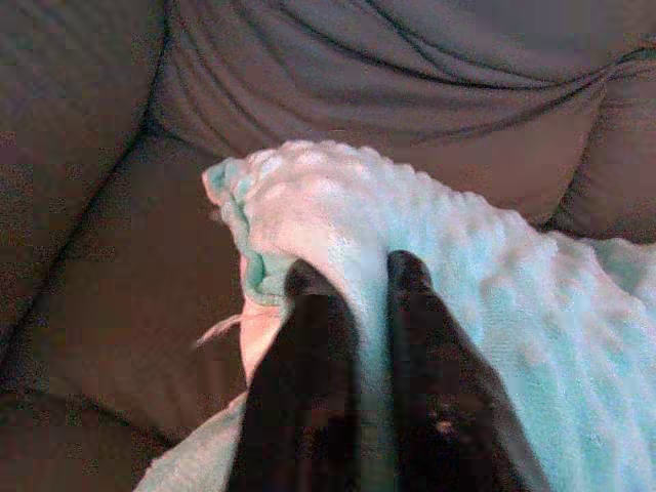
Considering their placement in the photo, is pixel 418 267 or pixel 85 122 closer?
pixel 418 267

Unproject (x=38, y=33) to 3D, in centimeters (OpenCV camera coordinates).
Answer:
(-18.1, -13.2, 25.6)

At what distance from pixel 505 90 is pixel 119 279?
0.39 m

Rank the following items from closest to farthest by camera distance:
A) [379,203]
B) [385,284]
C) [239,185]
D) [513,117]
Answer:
[385,284] → [379,203] → [239,185] → [513,117]

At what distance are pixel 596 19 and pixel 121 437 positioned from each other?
525mm

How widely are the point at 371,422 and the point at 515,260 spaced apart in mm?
92

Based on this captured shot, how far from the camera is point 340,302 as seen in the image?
73 millimetres

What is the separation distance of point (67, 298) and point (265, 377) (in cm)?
27.1

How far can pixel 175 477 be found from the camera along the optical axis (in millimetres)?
79

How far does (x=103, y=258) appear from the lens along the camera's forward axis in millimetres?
299

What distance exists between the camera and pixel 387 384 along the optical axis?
0.225 ft

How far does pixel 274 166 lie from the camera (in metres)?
0.14

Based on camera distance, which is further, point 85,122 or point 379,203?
point 85,122

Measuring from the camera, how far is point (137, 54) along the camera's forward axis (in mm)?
339

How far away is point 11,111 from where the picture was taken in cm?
23.3

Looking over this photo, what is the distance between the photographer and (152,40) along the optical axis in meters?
0.35

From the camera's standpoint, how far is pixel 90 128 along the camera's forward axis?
300mm

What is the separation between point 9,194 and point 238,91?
0.652ft

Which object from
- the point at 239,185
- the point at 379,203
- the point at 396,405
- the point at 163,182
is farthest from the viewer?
the point at 163,182

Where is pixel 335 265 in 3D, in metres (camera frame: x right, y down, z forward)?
(0.001, 0.004, 0.081)

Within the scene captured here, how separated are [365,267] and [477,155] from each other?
15.61 inches

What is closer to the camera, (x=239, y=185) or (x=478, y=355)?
(x=478, y=355)

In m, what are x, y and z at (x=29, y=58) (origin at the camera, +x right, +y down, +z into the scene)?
(-0.181, -0.112, 0.248)
